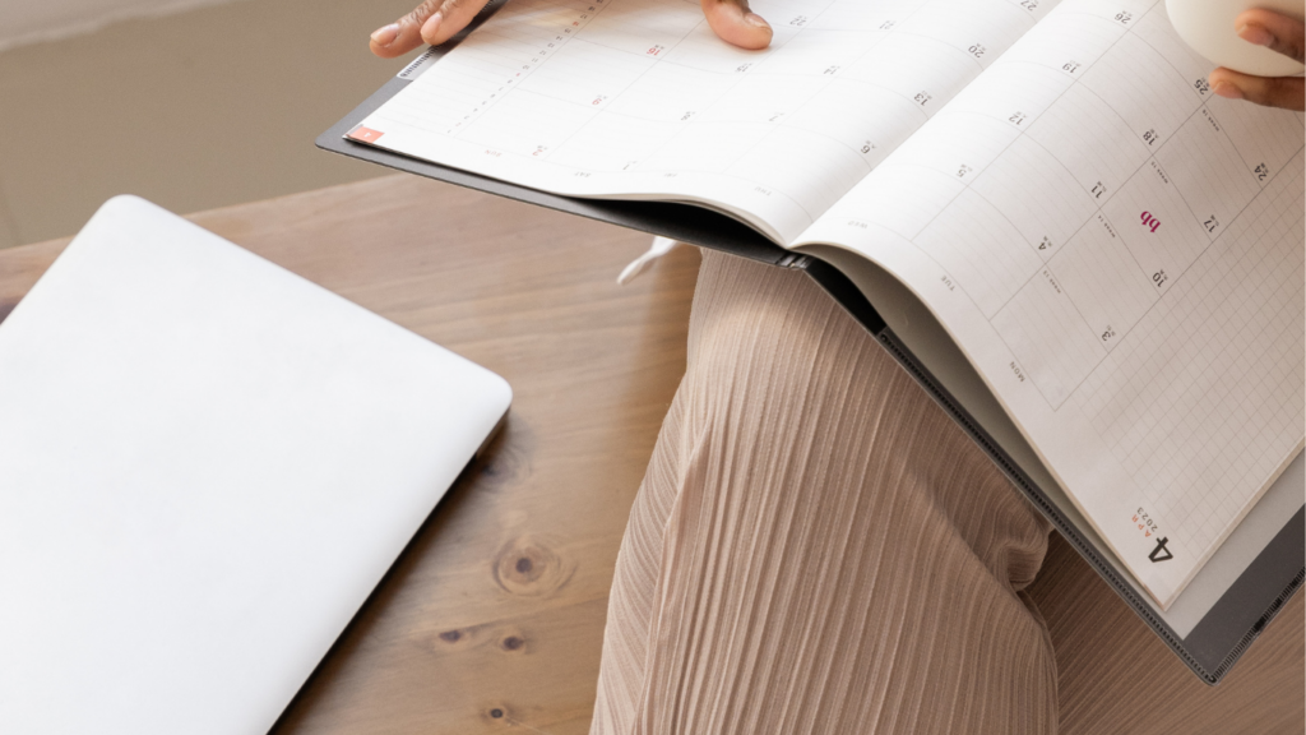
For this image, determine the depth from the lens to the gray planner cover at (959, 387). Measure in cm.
55.5
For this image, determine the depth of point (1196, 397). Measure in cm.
57.7
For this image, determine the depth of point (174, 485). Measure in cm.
73.6
